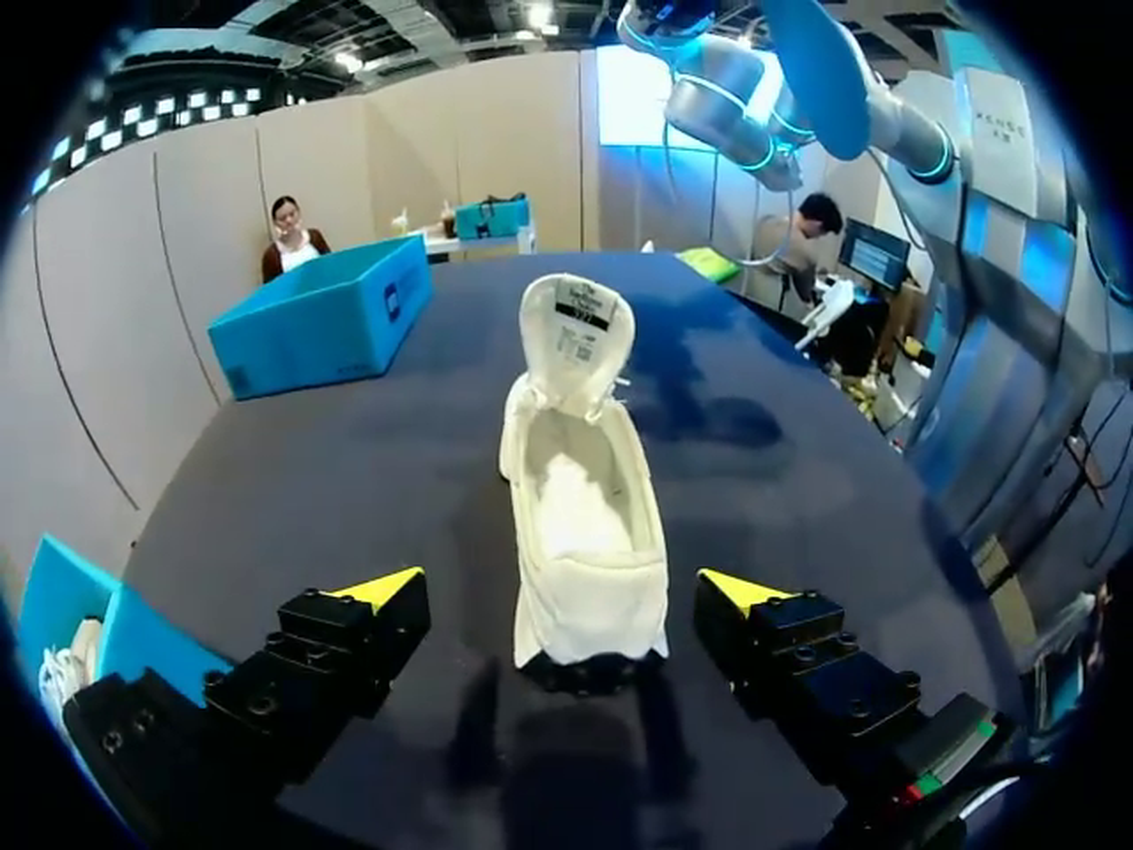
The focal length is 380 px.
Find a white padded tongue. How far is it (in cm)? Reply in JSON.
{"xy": [576, 323], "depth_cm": 21.8}
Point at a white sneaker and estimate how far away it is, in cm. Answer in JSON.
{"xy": [592, 562], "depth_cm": 12.9}
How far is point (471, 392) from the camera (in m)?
0.43
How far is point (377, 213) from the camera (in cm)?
208.0
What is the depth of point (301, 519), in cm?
27.8
